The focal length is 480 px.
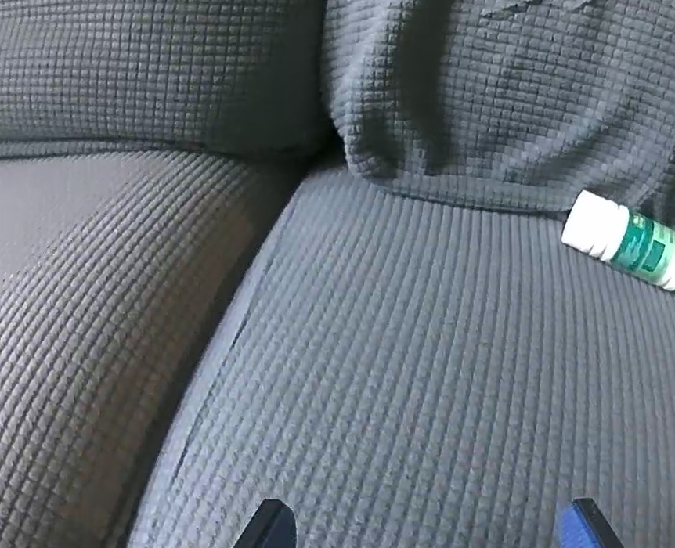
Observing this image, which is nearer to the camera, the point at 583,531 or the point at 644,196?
the point at 583,531

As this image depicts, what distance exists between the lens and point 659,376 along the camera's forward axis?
20.6 centimetres

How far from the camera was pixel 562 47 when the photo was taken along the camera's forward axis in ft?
0.724

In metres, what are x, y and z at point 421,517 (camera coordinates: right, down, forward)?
(0.029, 0.088, 0.157)

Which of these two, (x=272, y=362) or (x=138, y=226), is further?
(x=138, y=226)

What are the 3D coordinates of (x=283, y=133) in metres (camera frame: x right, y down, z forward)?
(-0.038, -0.094, 0.311)

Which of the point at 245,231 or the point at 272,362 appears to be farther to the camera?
the point at 245,231

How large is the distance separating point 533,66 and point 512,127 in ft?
0.136

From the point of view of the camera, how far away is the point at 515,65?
234mm

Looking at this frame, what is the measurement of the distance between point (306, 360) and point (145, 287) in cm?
9.3

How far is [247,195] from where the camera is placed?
305 mm

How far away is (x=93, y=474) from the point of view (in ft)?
0.551

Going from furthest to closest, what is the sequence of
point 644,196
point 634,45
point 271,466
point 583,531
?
point 644,196
point 634,45
point 271,466
point 583,531

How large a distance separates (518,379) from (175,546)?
0.536 ft

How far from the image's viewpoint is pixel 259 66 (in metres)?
0.279

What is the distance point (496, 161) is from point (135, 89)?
232 millimetres

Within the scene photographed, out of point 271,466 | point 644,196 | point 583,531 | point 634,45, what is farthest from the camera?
point 644,196

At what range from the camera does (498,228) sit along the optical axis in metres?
0.286

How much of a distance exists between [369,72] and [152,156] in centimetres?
14.8

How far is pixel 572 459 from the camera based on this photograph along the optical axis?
0.568ft

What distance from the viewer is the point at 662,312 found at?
24.3 centimetres

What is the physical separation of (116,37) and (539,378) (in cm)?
31.3

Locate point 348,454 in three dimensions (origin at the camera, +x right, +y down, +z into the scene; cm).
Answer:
(0.3, 6.9, 17.7)
